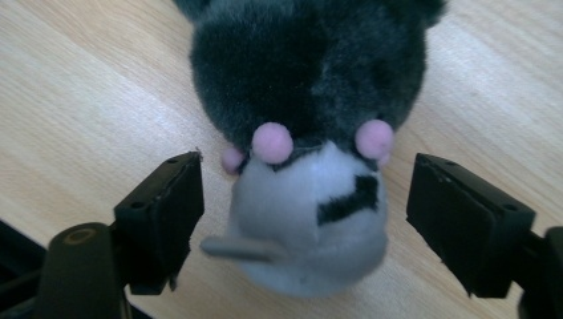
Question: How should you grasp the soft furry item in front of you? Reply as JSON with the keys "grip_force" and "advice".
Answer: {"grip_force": "gentle", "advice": "Close slowly around the soft body and avoid pulling on the small attached parts."}

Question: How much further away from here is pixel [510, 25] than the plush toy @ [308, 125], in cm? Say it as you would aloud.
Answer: three centimetres

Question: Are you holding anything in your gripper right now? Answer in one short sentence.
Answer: No, my gripper's jaws are open and not holding anything.

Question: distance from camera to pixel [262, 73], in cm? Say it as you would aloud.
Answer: seven centimetres

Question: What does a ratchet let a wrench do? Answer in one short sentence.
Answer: It lets the wrench turn a fastener in one direction while swinging back freely in the other.

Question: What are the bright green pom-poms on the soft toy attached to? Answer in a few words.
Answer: The pom-poms are pink, not green.

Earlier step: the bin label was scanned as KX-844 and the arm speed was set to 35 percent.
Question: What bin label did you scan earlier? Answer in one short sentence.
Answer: The bin label I scanned was KX-844.

